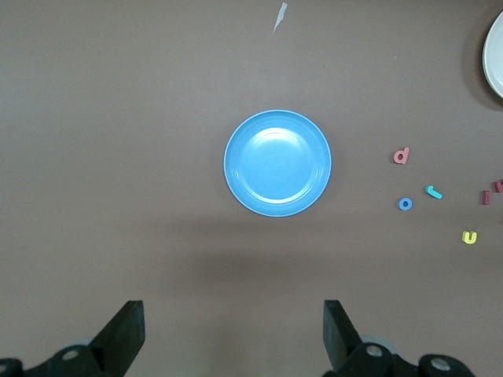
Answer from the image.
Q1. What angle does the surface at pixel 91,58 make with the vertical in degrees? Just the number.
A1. 90

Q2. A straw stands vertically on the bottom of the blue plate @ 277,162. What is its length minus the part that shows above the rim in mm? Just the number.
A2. 19

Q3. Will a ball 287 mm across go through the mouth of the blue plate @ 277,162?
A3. Nope.

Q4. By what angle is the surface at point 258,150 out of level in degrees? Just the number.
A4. 1

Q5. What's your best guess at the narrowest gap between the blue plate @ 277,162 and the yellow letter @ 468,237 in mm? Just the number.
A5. 297

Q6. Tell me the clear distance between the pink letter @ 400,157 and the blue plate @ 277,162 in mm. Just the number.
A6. 126

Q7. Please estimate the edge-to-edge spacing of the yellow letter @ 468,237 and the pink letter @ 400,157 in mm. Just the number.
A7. 188

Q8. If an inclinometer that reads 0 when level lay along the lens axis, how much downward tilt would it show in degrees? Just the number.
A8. 83

